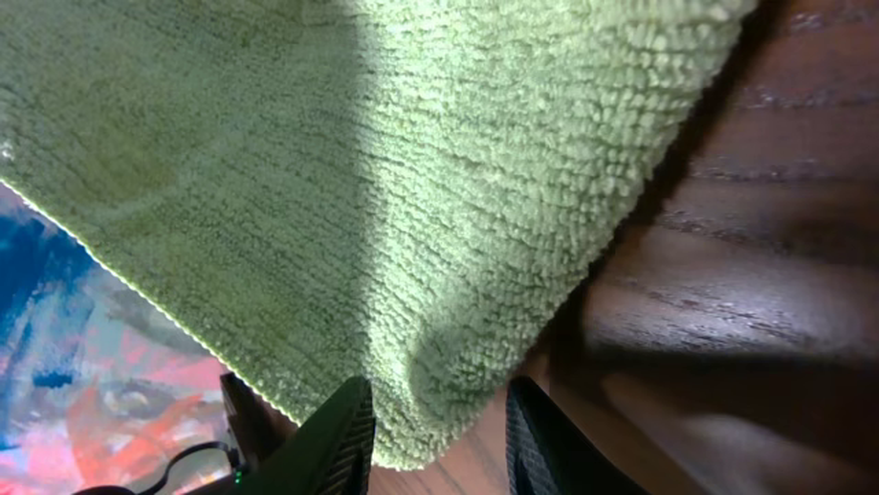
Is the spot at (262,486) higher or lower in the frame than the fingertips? In the frame, the spot at (262,486) appears lower than the fingertips.
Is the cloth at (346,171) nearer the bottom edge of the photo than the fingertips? No.
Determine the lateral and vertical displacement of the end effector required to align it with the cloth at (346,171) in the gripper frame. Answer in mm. Move 23 mm to the left and 41 mm up.
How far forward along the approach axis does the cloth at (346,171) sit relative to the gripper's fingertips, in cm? I'd say 4.0 cm.
